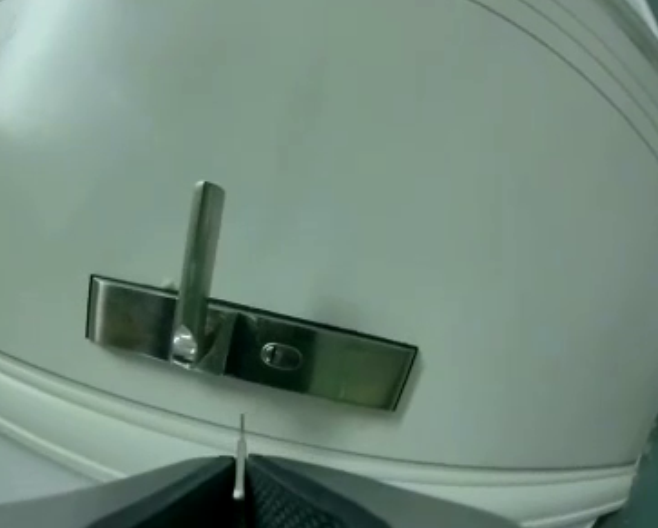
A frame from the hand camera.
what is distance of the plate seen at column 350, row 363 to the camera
roughly 24.8 cm
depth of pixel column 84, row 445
roughly 18.0 cm
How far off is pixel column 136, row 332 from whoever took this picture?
roughly 20.8 cm
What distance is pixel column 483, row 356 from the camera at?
roughly 28.5 cm
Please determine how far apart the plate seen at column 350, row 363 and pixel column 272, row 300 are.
roughly 9.3 cm
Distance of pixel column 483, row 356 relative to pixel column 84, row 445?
roughly 46.1 cm
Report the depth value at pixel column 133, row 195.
roughly 21.9 cm
